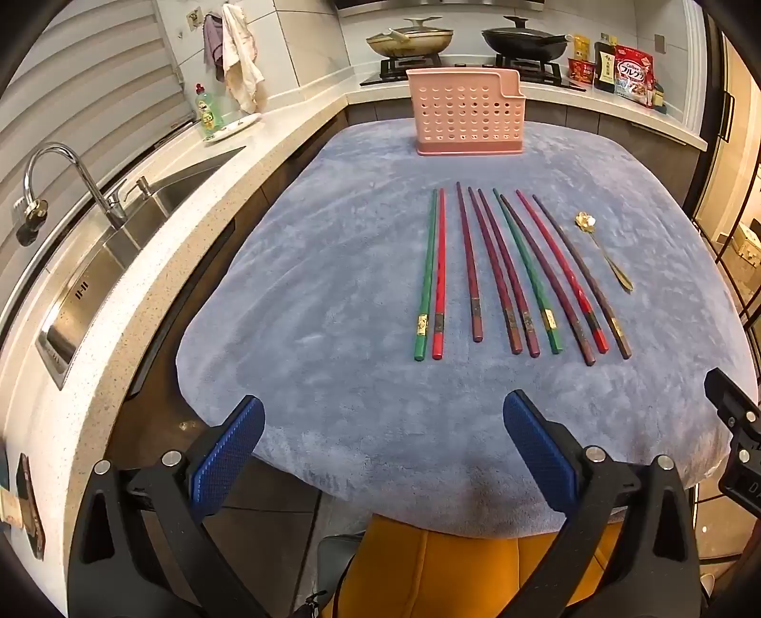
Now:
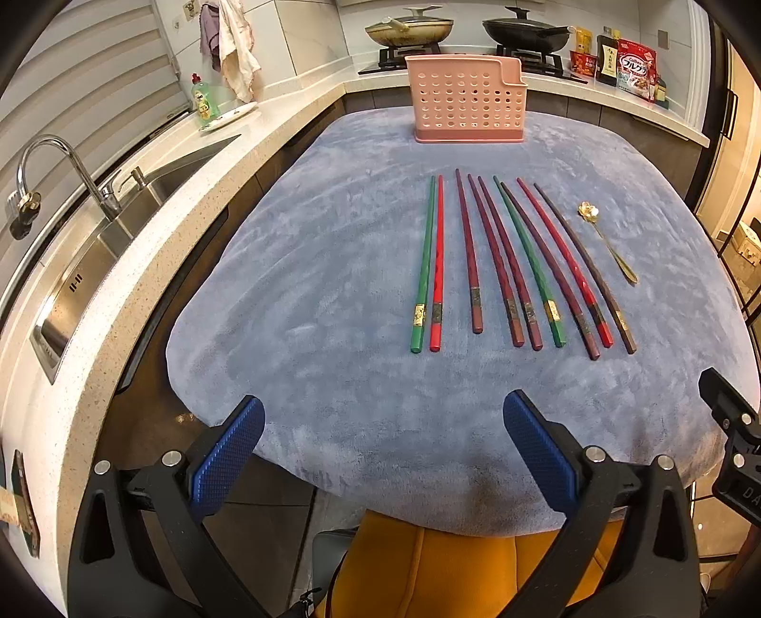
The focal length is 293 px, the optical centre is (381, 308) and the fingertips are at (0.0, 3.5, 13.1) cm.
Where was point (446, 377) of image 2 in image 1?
[449, 383]
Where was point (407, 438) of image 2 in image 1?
[412, 441]
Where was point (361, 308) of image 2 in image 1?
[367, 318]
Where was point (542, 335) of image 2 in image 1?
[539, 343]
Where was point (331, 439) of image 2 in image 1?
[339, 443]
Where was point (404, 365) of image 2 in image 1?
[409, 372]
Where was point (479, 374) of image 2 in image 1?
[479, 380]
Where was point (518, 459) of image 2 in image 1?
[518, 460]
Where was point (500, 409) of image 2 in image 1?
[500, 412]
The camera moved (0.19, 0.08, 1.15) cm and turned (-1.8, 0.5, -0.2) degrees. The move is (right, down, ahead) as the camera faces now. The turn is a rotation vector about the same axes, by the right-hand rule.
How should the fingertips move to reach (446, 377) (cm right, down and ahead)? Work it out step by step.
Match in image 1: (449, 383)
Lens distortion: small
Corrected for the turn = (449, 383) rotated by (1.8, -0.5, 0.2) degrees = (446, 373)
Parallax in y = 373 − 377 = -4 px, too small to triangulate
Depth by eye ≈ 19.5 cm
Right of the camera ≈ 4.5 cm
Down from the camera ≈ 4.7 cm
From the fingertips = (right, down, depth) − fingertips = (4.5, 4.7, 19.5) − (0.0, 3.5, 13.1) = (4.5, 1.2, 6.4) cm
Between the fingers? no
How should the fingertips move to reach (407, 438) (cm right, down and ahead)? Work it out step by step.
Match in image 1: (412, 441)
Lens distortion: small
Corrected for the turn = (412, 441) rotated by (1.8, -0.5, 0.2) degrees = (409, 430)
Parallax in y = 430 − 438 = -8 px, too small to triangulate
Depth by eye ≈ 17.5 cm
Right of the camera ≈ 1.7 cm
Down from the camera ≈ 8.4 cm
From the fingertips = (right, down, depth) − fingertips = (1.7, 8.4, 17.5) − (0.0, 3.5, 13.1) = (1.7, 4.9, 4.4) cm
Between the fingers? no
